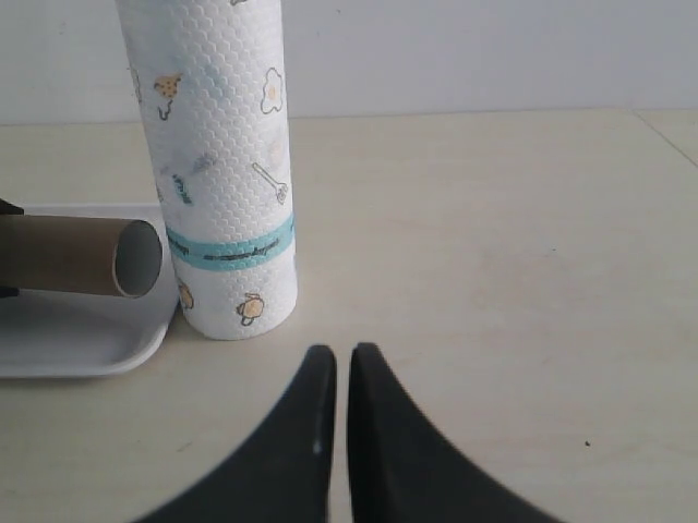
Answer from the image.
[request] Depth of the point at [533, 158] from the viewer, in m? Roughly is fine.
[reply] Around 0.59 m
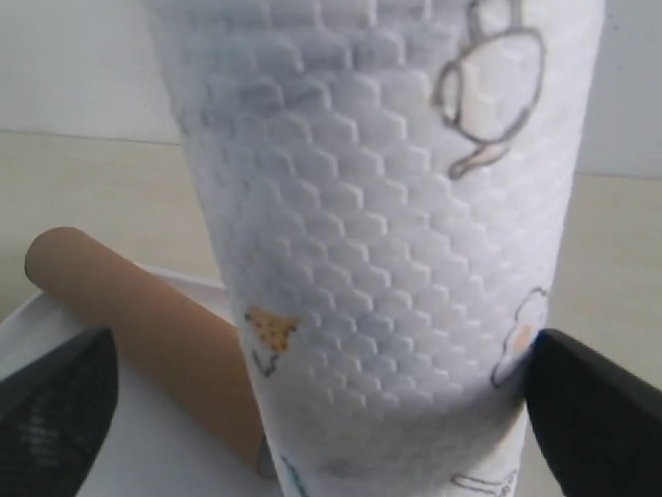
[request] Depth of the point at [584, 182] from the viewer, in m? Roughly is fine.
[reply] Around 0.45 m
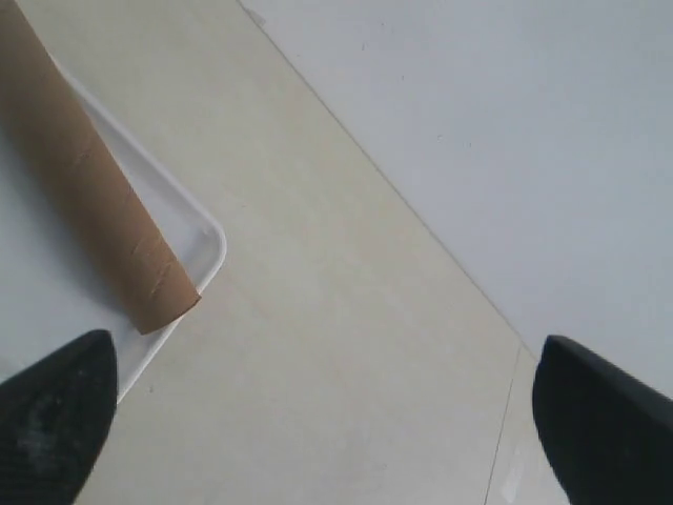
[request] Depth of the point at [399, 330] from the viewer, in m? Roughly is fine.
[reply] Around 0.62 m
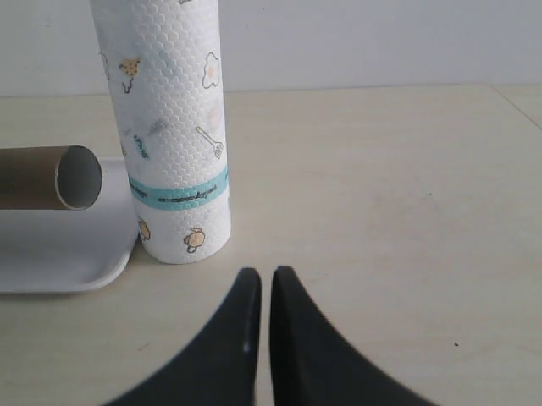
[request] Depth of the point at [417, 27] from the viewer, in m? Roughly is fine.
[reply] Around 0.63 m
